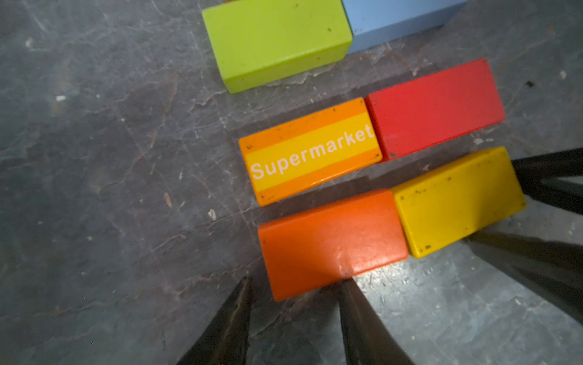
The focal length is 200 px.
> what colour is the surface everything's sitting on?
the surface is dark grey.
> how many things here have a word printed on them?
just one has a word printed on it.
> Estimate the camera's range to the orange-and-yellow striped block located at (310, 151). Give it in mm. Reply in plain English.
Roughly 88 millimeters.
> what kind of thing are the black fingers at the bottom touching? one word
block
